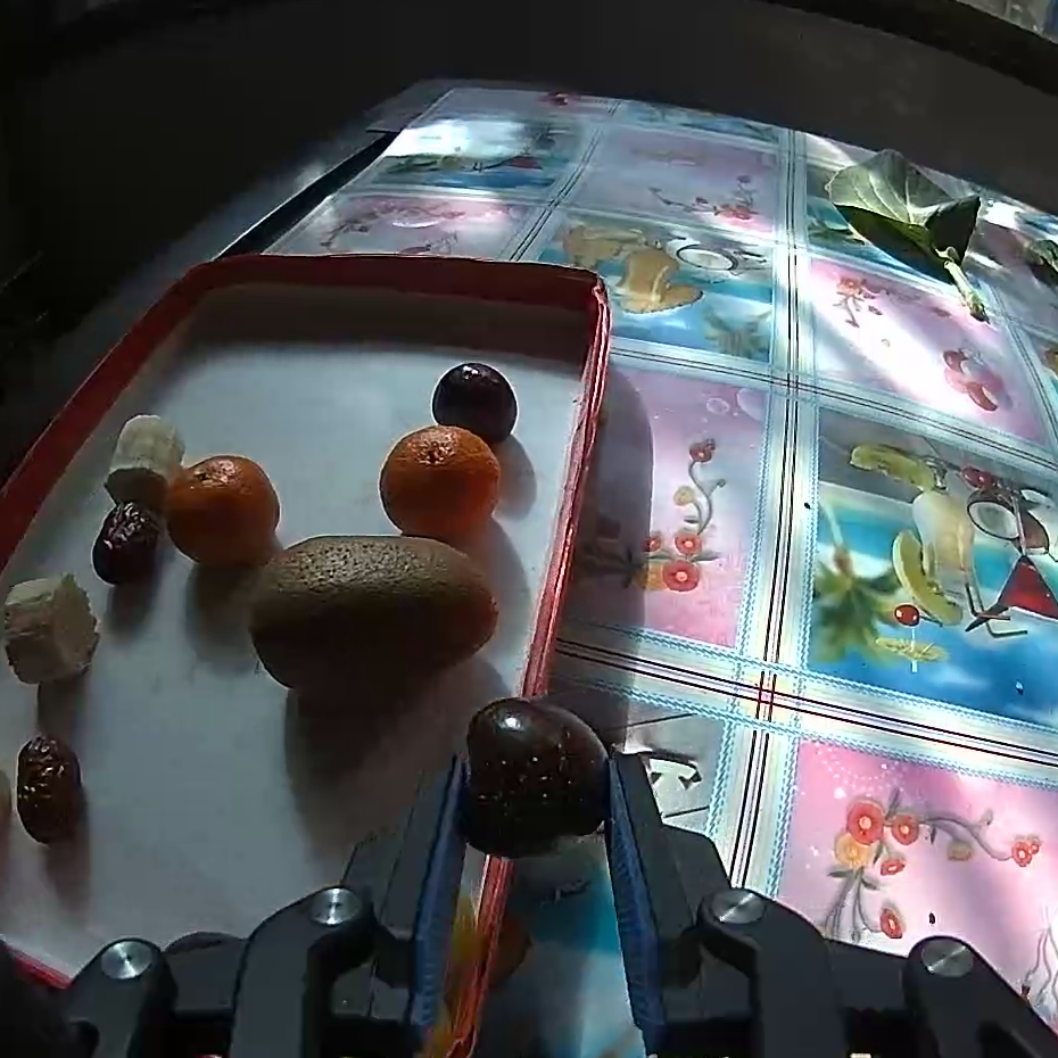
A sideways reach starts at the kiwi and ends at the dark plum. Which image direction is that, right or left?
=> right
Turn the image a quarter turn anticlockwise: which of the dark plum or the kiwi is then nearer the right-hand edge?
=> the dark plum
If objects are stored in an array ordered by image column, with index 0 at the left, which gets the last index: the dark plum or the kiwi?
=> the dark plum
